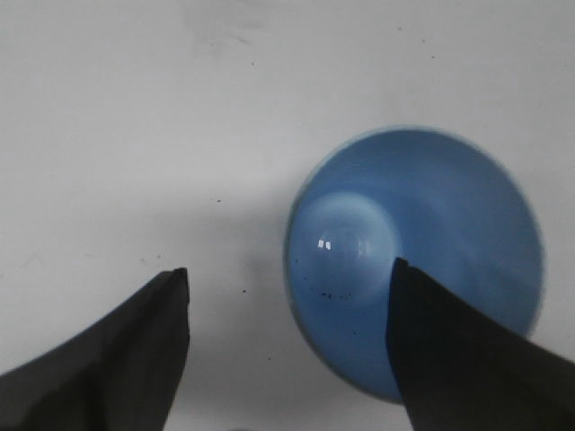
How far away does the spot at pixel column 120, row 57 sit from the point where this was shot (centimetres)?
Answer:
Around 19.7 centimetres.
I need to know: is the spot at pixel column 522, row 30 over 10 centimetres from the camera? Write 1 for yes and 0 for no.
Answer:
1
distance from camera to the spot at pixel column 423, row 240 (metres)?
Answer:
Around 0.180 metres.
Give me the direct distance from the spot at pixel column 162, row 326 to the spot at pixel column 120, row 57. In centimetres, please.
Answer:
Around 14.1 centimetres.
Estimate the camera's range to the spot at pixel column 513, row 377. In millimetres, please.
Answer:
Around 69 millimetres.
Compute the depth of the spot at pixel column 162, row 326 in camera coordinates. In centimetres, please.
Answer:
Around 9.9 centimetres.
